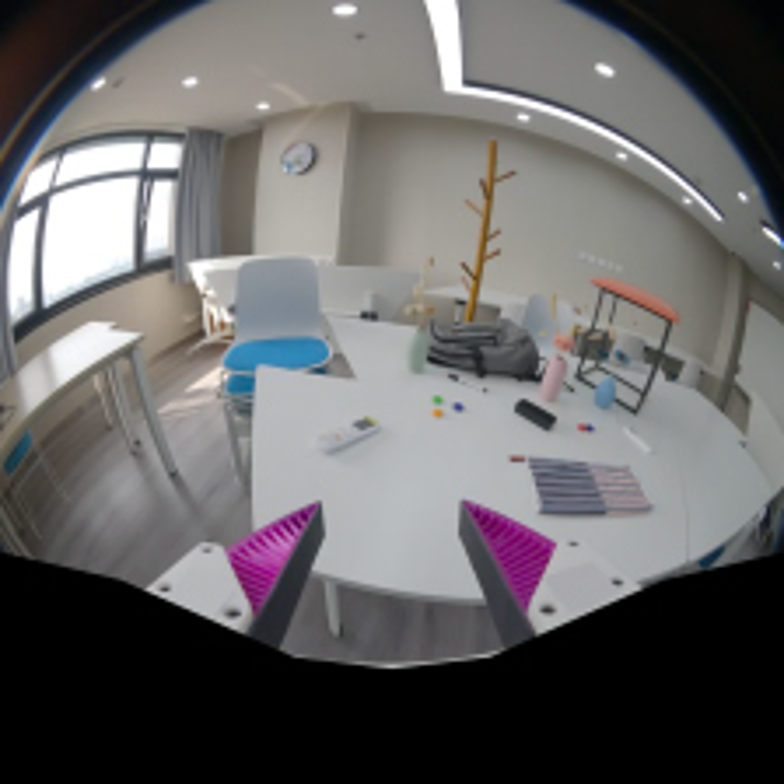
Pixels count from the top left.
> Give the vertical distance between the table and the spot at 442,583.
0.0 cm
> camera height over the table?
43.9 cm
